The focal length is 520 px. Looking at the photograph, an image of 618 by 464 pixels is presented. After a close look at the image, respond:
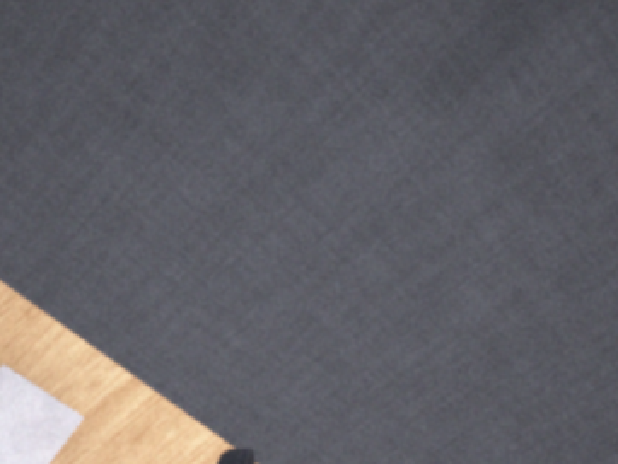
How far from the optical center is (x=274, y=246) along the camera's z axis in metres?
0.219

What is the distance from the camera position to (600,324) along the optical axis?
20.9 cm

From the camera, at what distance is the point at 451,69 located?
0.181 metres

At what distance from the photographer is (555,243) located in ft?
0.649

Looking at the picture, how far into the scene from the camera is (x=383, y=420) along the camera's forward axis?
246 mm

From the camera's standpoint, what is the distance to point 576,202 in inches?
7.49

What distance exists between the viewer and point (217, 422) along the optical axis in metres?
0.261
